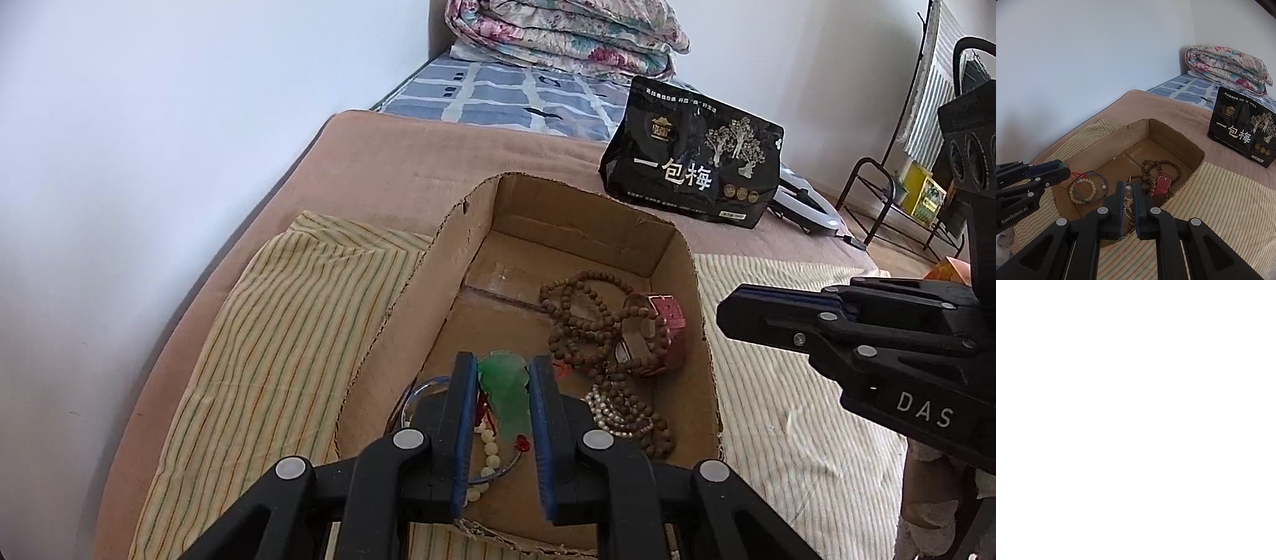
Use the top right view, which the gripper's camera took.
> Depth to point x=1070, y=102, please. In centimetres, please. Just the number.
39.4
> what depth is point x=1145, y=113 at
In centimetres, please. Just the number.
45.5
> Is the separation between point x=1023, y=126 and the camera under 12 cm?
no
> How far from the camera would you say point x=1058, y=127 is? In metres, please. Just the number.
0.391
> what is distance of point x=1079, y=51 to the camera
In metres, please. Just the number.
0.337
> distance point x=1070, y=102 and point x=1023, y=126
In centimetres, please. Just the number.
17.6
